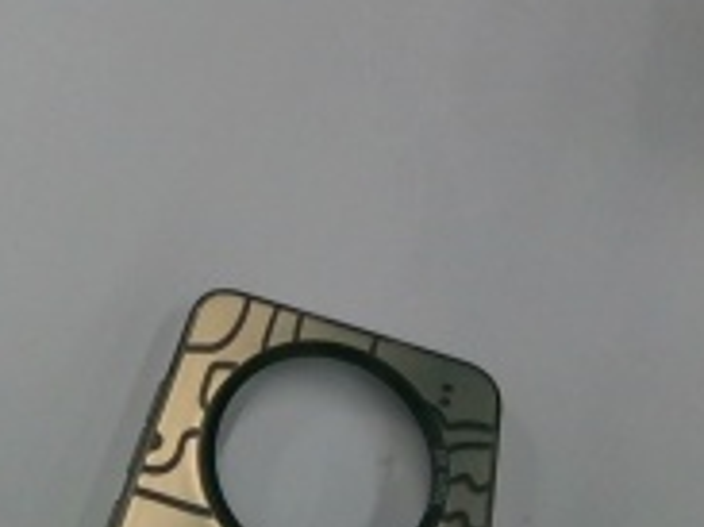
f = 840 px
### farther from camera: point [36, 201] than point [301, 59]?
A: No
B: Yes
A

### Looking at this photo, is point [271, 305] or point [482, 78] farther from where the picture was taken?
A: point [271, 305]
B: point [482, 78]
B

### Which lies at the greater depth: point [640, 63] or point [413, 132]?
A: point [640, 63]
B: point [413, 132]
A

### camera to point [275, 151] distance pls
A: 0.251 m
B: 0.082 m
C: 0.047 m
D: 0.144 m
A

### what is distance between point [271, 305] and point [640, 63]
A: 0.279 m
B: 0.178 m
B

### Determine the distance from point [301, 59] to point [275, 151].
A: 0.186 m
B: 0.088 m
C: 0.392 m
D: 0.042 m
D

